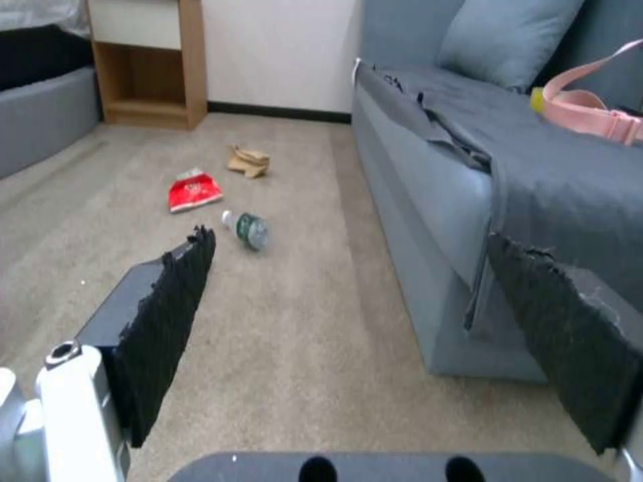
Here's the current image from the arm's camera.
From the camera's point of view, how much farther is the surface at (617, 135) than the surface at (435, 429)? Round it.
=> About 14 centimeters.
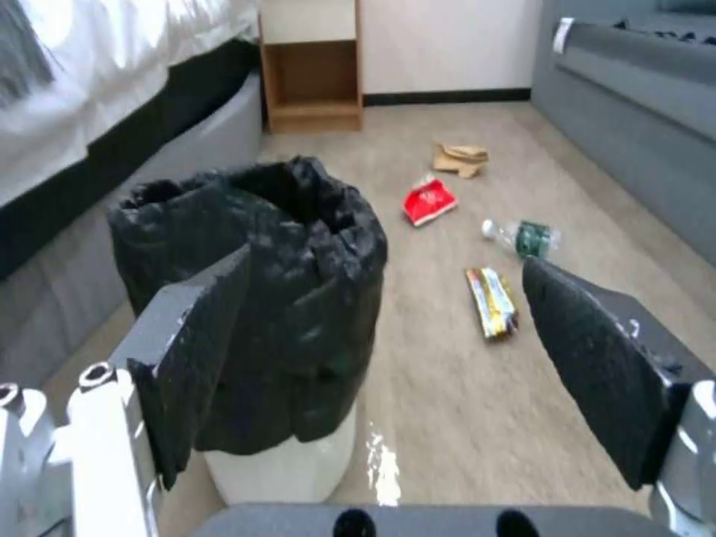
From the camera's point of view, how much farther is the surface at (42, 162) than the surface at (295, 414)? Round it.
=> About 15 centimeters.
